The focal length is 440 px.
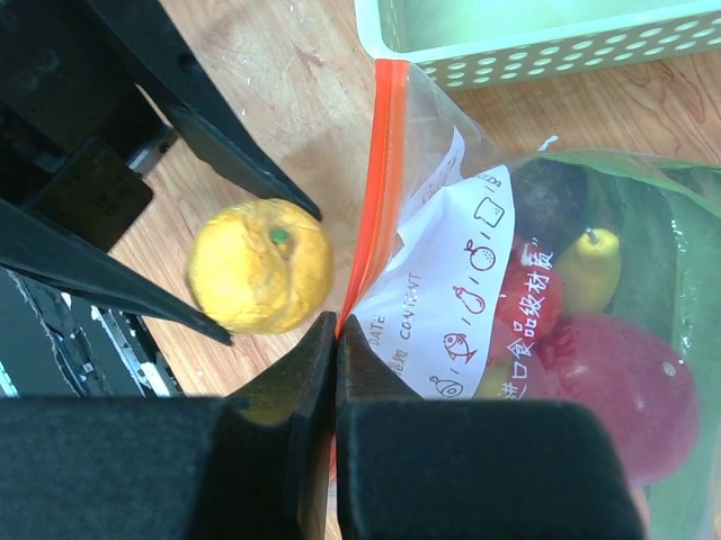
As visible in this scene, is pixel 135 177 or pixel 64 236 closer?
pixel 64 236

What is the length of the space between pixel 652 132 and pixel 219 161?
243 mm

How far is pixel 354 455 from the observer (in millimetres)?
31

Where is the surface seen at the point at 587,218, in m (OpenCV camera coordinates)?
(0.101, -0.021, 0.191)

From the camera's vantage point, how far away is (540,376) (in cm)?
16.4

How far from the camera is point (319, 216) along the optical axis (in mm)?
198

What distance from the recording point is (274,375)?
91 mm

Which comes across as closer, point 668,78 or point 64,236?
point 64,236

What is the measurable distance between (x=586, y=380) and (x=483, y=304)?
0.183 ft

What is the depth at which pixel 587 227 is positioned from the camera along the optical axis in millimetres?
189

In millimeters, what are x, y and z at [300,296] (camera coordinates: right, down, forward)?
(-23, 11, 173)

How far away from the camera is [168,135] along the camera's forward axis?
0.212 metres

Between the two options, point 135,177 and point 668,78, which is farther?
point 668,78

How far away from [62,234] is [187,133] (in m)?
0.068

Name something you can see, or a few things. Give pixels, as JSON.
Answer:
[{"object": "zip strip", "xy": [383, 158]}]

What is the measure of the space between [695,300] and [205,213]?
0.937 ft

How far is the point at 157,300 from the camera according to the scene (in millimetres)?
164

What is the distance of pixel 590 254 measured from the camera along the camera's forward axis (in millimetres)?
185
